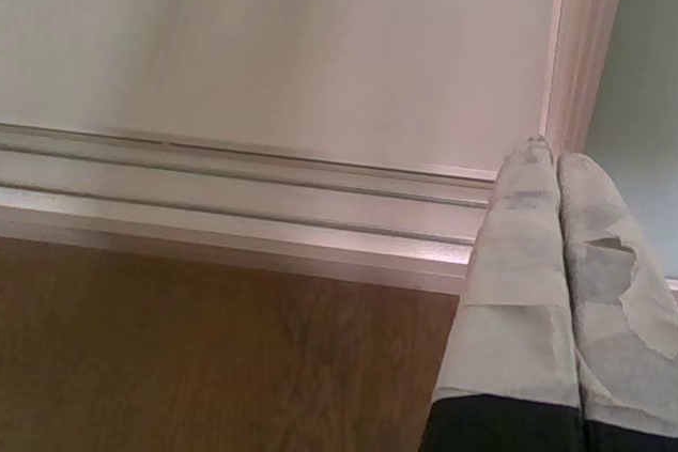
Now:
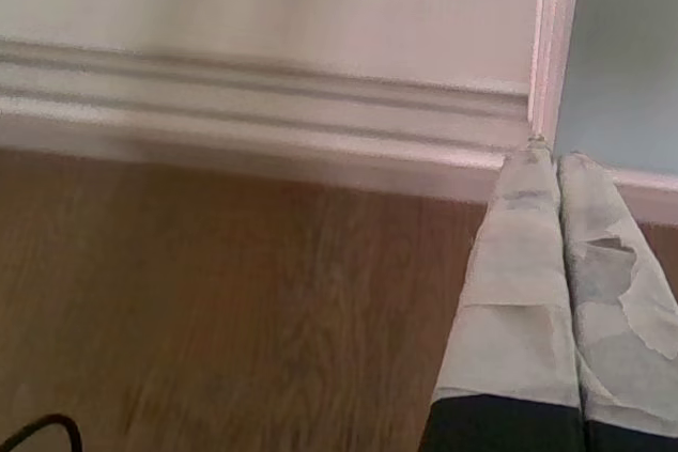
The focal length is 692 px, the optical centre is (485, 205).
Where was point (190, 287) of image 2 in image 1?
[168, 393]
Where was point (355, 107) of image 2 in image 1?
[344, 198]
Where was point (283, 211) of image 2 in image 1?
[268, 306]
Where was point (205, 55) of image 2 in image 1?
[184, 139]
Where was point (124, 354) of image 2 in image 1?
out of view
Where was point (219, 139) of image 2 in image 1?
[199, 233]
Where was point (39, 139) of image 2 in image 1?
[7, 227]
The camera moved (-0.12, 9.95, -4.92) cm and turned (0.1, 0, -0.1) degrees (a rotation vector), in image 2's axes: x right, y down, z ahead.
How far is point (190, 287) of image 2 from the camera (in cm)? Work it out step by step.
Same point in image 1: (168, 393)
Lens distortion: small
Without the rotation = (168, 393) rotated by (-0.1, 0, 0.1) degrees = (168, 394)
Parallax in y = 394 - 287 = 107 px
Pixels from centre = 394 - 205 = 189 px
Depth = (focal length * move down - pixels from centre * move ahead) / parallax = (692 * 9.95 - 189 * (-4.92)) / 107 = (6885.4 - (-929.88)) / 107 = 7815.28 / 107 = 73.0 cm
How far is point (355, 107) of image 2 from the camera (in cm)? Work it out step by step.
Same point in image 1: (344, 198)
Lens distortion: small
Without the rotation = (344, 198) rotated by (-0.1, 0, 0.1) degrees = (344, 199)
Parallax in y = 199 - 107 = 92 px
Pixels from centre = 199 - 205 = -6 px
Depth = (focal length * move down - pixels from centre * move ahead) / parallax = (692 * 9.95 - (-6) * (-4.92)) / 92 = (6885.4 - 29.52) / 92 = 6855.88 / 92 = 74.5 cm
